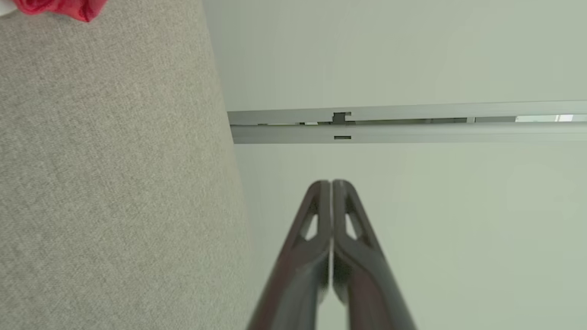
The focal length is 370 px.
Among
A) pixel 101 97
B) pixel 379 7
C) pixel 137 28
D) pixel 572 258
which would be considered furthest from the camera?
pixel 572 258

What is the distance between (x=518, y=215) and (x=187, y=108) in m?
0.75

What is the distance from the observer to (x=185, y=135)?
32.4 centimetres

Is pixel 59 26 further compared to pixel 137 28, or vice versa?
pixel 137 28

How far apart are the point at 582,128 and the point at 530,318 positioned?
22.28 inches

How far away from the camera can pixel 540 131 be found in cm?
66.8

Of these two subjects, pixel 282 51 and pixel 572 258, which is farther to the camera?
pixel 572 258

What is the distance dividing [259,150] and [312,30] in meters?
0.27

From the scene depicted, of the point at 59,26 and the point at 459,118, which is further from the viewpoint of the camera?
the point at 459,118

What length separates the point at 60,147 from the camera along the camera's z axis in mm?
194

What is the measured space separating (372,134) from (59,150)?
615mm

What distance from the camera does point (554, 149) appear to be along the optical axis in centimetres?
68.3

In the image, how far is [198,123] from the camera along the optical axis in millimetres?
351

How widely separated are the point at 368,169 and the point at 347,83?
0.638ft

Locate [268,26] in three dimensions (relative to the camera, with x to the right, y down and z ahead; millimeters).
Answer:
(-42, -245, 661)

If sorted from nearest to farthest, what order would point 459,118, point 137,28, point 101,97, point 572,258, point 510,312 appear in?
point 101,97 < point 137,28 < point 459,118 < point 572,258 < point 510,312

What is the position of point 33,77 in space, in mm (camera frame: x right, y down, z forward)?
(-121, -41, 179)

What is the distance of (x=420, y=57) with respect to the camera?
646 mm

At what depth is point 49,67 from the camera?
0.19 metres

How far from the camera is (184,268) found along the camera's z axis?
313 mm

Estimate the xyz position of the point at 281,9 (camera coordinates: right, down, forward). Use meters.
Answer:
(-0.018, -0.269, 0.643)

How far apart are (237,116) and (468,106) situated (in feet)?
1.47

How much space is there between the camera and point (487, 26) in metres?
0.60
